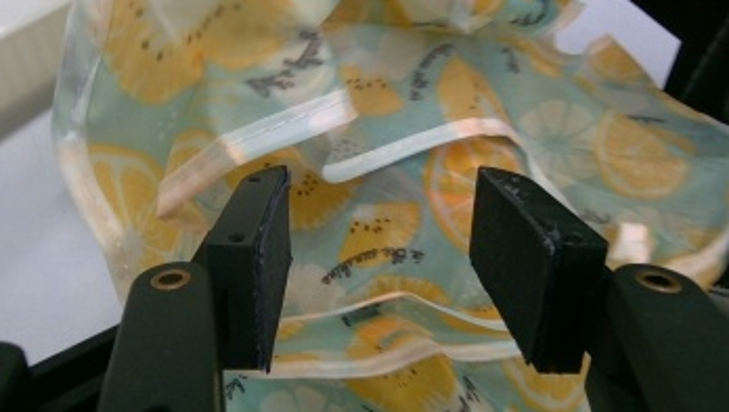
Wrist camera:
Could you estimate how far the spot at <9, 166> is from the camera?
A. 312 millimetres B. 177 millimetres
B.
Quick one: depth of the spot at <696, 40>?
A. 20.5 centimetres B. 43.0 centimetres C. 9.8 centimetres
B.
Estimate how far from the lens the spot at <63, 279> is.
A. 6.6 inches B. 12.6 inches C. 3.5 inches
A.
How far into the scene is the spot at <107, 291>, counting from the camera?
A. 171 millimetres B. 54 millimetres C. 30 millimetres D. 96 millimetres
A.
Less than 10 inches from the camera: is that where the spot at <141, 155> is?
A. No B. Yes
B.
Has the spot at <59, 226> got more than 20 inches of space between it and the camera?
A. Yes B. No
B.
